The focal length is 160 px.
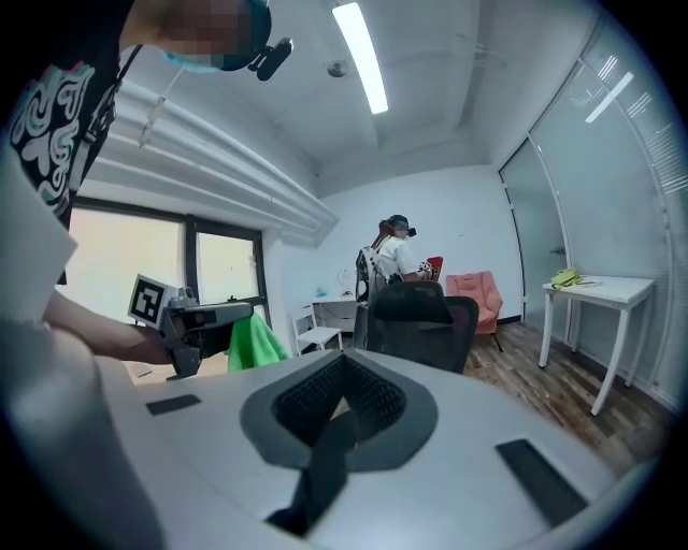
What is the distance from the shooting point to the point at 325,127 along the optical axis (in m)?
2.041

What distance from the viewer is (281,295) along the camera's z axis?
6.449 feet

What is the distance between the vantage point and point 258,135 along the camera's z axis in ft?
5.220

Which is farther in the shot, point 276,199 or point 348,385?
point 276,199

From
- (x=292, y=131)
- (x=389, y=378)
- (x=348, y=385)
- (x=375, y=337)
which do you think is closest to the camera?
(x=389, y=378)

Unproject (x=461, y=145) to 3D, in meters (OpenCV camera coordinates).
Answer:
(2.007, -2.145, 1.984)

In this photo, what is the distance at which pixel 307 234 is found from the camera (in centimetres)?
273.1

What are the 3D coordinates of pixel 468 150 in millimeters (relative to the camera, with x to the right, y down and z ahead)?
(2085, -2022, 1947)

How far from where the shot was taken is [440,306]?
56.1 cm

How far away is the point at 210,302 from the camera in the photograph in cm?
135.2

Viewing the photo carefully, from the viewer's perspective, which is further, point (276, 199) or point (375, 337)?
point (276, 199)

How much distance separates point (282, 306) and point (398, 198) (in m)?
2.362

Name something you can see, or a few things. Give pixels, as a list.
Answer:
- green cloth [249,343]

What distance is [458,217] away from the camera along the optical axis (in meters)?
2.077

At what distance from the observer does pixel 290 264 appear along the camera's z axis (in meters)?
2.224

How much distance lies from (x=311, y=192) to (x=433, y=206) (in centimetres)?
210.6

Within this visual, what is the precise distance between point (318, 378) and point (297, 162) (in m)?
3.121

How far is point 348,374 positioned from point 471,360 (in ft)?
6.935
